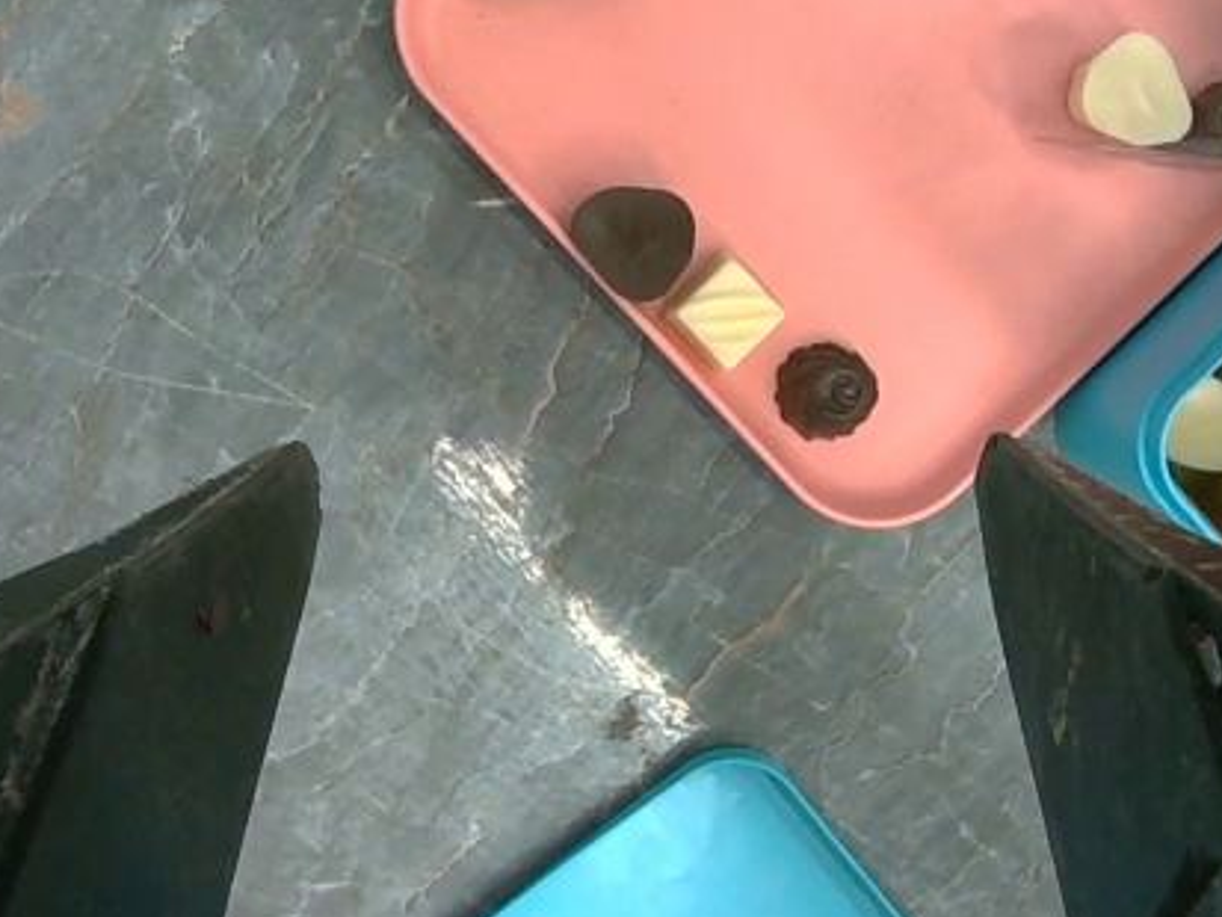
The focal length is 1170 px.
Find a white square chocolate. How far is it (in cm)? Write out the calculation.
Location: (723, 317)
Endpoints: (696, 343), (757, 282)
Size in the image = √((757 - 696)² + (343 - 282)²) = 86 px
True size ≈ 2.4 cm
Distance = focal length × true size / size in the image = 1170 × 2.4 / 86 = 32.7 cm
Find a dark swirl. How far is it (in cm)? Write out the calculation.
Location: (824, 391)
Endpoints: (790, 354), (859, 423)
Size in the image = √((859 - 790)² + (423 - 354)²) = 98 px
True size ≈ 2.8 cm
Distance = focal length × true size / size in the image = 1170 × 2.8 / 98 = 33.4 cm
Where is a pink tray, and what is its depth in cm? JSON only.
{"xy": [824, 45], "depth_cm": 34.2}
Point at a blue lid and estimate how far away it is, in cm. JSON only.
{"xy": [717, 909], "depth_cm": 34.8}
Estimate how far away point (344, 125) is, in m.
0.335
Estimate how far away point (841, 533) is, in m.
0.350
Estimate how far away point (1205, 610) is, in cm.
9.0
